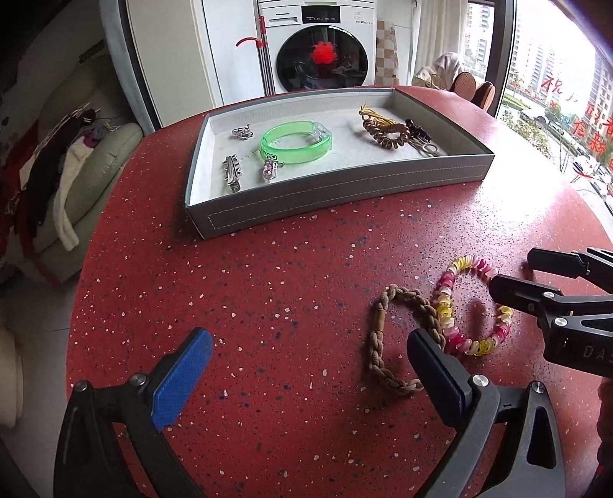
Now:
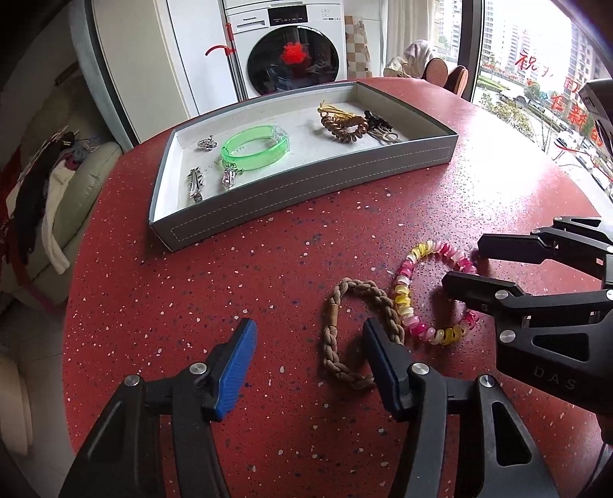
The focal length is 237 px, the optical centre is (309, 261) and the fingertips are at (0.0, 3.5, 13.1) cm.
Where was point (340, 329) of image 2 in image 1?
[385, 335]
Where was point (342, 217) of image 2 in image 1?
[386, 222]
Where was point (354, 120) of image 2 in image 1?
[395, 127]
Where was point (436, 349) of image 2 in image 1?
[470, 360]
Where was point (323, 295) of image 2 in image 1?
[369, 299]
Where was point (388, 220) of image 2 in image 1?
[429, 231]
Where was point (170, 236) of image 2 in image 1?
[206, 223]
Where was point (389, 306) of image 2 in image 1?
[432, 315]
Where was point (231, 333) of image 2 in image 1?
[270, 332]
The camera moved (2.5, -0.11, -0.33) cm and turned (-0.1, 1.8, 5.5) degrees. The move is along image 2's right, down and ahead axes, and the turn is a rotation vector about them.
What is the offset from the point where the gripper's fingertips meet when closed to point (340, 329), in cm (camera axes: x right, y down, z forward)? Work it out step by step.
In image 1: (385, 335)
Lens distortion: too large to triangulate
Estimated depth ≈ 12.8 cm
Right of the camera = (x − centre x) × depth / focal length = (340 − 309) × 12.8 / 237 = 1.7 cm
Down from the camera = (y − centre y) × depth / focal length = (329 − 261) × 12.8 / 237 = 3.7 cm
Offset = (right, down, depth) − fingertips = (1.7, 3.7, 12.8) − (0.0, 3.5, 13.1) = (1.7, 0.2, -0.3) cm
Is that point where the fingertips would close? yes
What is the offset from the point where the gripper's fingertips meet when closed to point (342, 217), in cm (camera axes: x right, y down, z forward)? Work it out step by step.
In image 1: (386, 222)
Lens distortion: too large to triangulate
Estimated depth ≈ 17.4 cm
Right of the camera ≈ 2.5 cm
Down from the camera ≈ -3.4 cm
Offset = (right, down, depth) − fingertips = (2.5, -3.4, 17.4) − (0.0, 3.5, 13.1) = (2.5, -6.9, 4.3) cm
Is that point where the fingertips would close? no
